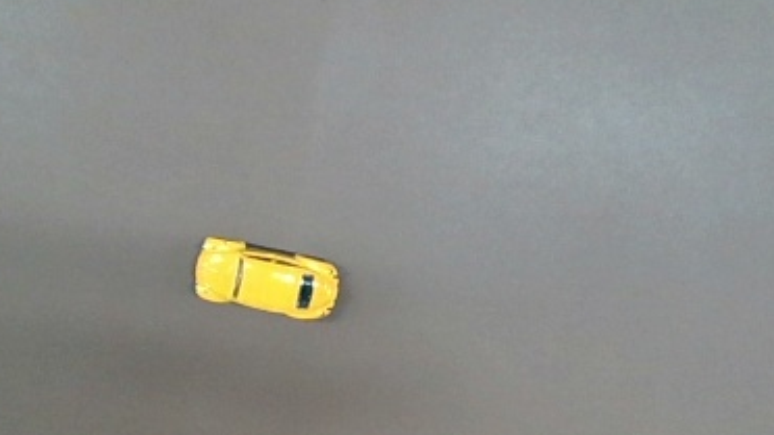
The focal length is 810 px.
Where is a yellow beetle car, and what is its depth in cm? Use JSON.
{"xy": [246, 275], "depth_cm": 57.8}
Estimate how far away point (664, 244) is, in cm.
59.7
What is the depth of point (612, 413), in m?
0.61
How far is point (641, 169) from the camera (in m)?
0.59
